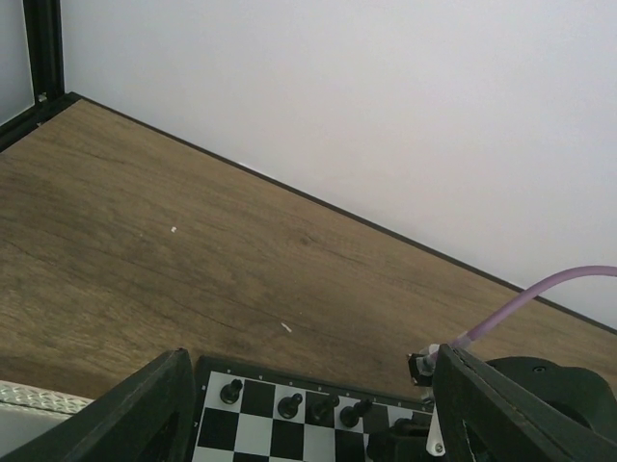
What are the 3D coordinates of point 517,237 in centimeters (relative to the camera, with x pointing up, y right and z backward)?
(-0.5, 34.9, -64.0)

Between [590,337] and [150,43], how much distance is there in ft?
2.843

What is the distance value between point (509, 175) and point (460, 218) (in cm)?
10.2

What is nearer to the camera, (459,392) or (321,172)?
(459,392)

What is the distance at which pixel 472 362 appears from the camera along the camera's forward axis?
80 millimetres

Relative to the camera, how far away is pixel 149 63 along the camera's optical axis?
20.85 inches

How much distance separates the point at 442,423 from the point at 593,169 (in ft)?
1.977

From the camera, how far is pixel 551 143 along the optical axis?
0.523m

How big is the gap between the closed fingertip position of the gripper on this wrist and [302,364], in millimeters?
337

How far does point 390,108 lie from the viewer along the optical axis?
52.2cm

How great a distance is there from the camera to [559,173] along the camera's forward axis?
552 mm

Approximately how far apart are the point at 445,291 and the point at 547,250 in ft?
0.700

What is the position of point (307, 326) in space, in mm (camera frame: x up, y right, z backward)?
(-110, -6, -450)

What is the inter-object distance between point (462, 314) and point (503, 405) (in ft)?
1.828

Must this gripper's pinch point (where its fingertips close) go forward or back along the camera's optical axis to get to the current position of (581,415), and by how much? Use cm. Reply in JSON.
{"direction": "forward", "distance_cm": 6.8}

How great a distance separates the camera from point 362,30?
1.516ft

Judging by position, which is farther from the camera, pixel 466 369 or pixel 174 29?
pixel 174 29

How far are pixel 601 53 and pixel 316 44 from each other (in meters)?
0.339

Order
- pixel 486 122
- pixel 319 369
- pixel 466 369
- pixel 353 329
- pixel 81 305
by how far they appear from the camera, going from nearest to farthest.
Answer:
1. pixel 466 369
2. pixel 81 305
3. pixel 319 369
4. pixel 353 329
5. pixel 486 122

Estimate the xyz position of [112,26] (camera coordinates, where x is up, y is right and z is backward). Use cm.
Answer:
(28.1, -27.1, -50.5)

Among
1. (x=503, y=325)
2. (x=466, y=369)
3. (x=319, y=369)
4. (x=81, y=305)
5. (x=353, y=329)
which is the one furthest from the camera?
(x=503, y=325)

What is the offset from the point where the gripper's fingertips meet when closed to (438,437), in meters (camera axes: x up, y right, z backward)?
(-0.111, 0.090, -0.174)

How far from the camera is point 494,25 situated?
43.8cm

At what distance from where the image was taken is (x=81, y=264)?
387mm

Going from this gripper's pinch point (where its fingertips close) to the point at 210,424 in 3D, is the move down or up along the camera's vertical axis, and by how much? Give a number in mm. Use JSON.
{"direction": "down", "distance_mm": 130}

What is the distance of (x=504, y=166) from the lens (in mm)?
557

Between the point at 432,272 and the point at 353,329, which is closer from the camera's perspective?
the point at 353,329
